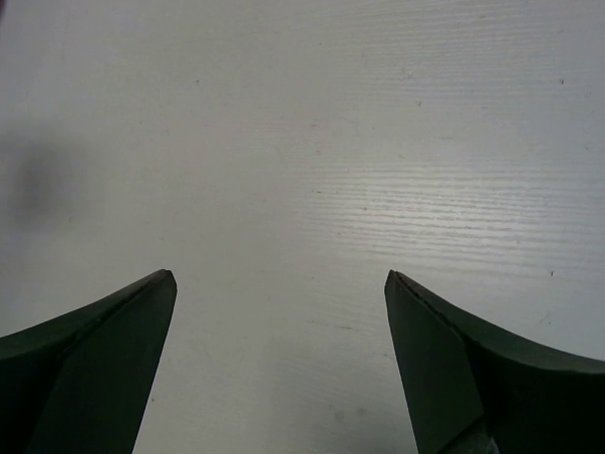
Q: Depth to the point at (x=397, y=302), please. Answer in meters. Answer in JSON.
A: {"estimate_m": 0.135}
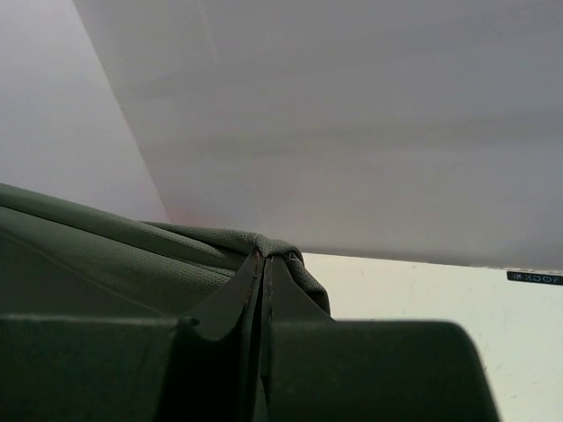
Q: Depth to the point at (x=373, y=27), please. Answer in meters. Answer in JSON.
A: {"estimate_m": 0.699}
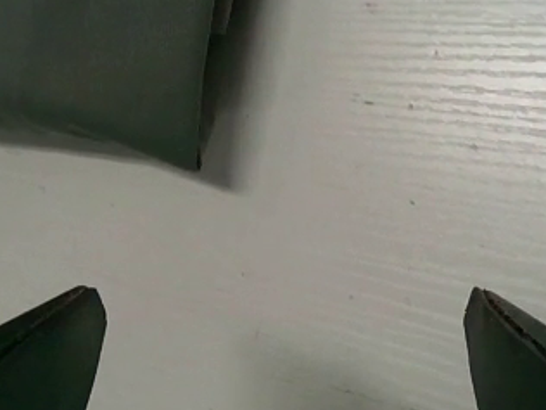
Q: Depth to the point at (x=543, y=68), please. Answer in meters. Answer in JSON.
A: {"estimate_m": 0.187}
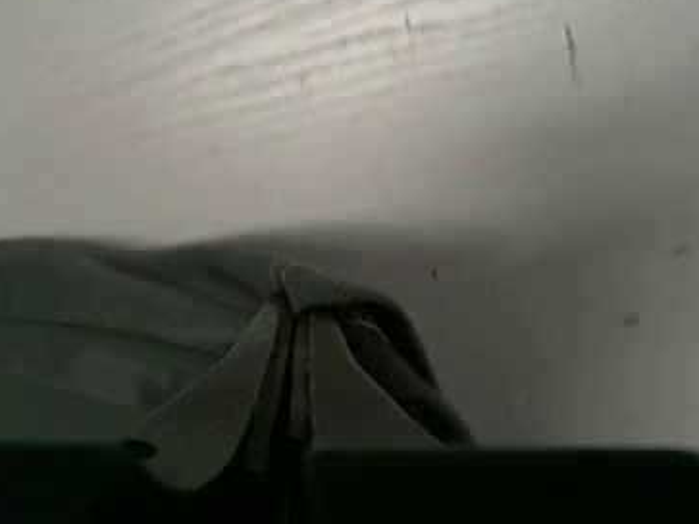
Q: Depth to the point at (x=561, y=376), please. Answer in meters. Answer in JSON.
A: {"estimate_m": 0.204}
